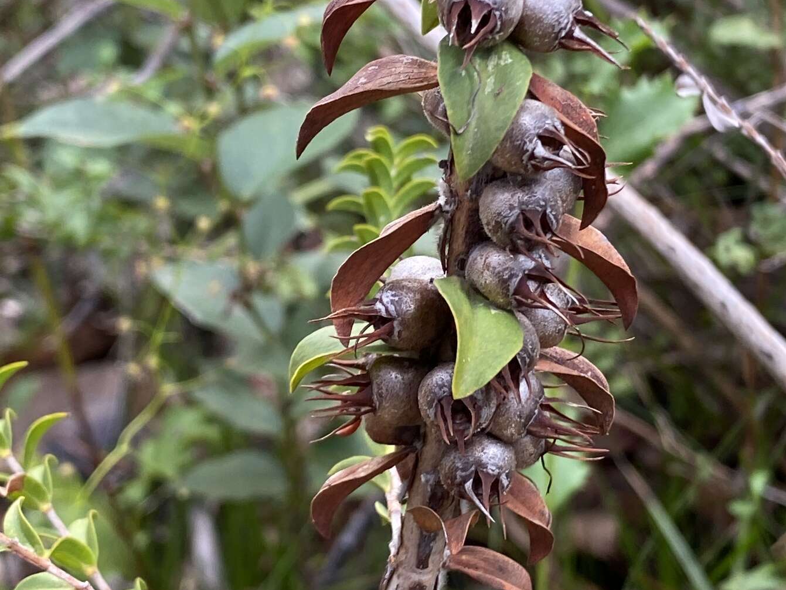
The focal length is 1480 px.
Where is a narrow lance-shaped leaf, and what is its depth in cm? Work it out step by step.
Pixel: (376, 262)
Opposite edges: (333, 310), (430, 203)
Span in pixels = sqrt((430 - 333)**2 + (310 - 203)**2) = 144 px
Actual span ~ 1.1 cm
Depth = focal length * actual span / span in pixels = 1480 * 1.1 / 144 = 11.3 cm
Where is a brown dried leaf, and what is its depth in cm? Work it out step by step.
Pixel: (580, 137)
Opposite edges: (539, 74), (604, 206)
Span in pixels = sqrt((604 - 539)**2 + (206 - 74)**2) = 147 px
Actual span ~ 1.1 cm
Depth = focal length * actual span / span in pixels = 1480 * 1.1 / 147 = 11.1 cm
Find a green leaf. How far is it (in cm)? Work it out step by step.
Pixel: (96, 124)
Opposite edges: (11, 124), (177, 124)
Span in pixels = 177 - 11 = 166 px
Actual span ~ 2.7 cm
Depth = focal length * actual span / span in pixels = 1480 * 2.7 / 166 = 24.1 cm
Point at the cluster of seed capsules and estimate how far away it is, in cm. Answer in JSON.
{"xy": [507, 190], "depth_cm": 10.6}
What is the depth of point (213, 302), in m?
0.249
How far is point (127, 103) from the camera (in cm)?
25.2
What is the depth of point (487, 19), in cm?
10.1
